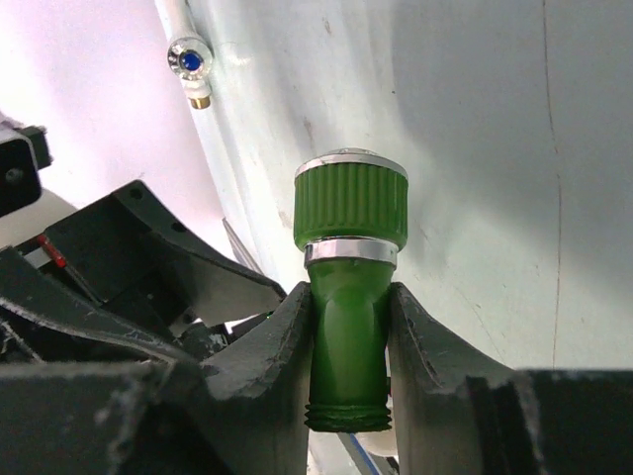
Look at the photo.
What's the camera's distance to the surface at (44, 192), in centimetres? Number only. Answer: 25.7
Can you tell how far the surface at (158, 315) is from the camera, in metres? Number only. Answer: 0.262
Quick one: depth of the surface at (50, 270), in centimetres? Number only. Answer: 22.7
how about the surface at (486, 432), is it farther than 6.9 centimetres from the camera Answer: Nope
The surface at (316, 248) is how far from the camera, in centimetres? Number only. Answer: 12.8
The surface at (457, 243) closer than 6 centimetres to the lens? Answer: Nope
